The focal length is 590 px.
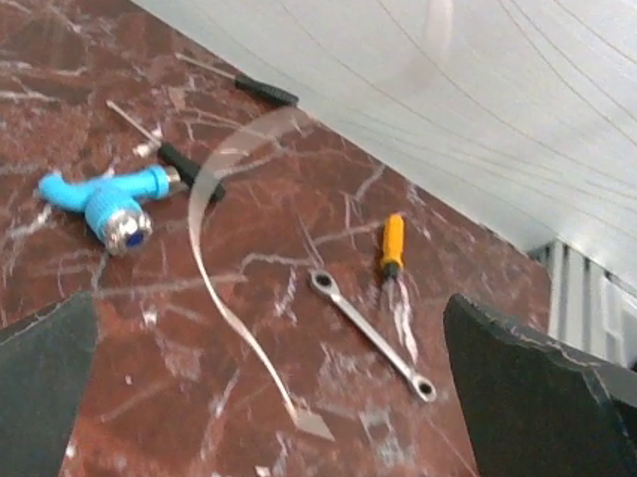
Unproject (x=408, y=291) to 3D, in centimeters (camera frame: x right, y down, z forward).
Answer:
(8.1, 4.9, 54.7)

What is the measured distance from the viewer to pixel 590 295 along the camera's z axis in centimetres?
67.9

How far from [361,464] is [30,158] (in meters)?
0.342

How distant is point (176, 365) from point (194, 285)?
7.2 centimetres

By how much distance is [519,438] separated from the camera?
11.0 cm

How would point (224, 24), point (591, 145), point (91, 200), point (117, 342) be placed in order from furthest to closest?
point (224, 24) > point (591, 145) > point (91, 200) > point (117, 342)

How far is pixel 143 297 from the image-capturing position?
0.412 m

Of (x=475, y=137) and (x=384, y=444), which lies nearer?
(x=384, y=444)

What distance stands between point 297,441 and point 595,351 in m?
0.363

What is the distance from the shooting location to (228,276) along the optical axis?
46.1cm

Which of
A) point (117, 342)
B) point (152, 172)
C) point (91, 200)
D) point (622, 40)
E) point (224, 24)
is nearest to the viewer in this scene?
point (117, 342)

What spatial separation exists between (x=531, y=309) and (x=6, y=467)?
584 millimetres

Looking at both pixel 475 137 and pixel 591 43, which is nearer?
pixel 591 43

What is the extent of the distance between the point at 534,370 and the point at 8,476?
3.70 inches

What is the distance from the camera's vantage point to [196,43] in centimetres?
66.8

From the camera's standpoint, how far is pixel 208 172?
0.531 meters

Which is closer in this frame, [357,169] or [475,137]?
[357,169]

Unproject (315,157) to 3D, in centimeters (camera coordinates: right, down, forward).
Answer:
(-0.4, -8.6, 62.3)

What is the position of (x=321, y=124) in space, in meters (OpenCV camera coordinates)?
(0.002, -0.131, 0.670)

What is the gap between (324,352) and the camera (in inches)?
17.89

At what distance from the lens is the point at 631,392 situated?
0.290 feet

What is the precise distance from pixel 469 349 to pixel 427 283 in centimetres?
43.4

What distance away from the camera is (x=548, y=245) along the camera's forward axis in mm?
733
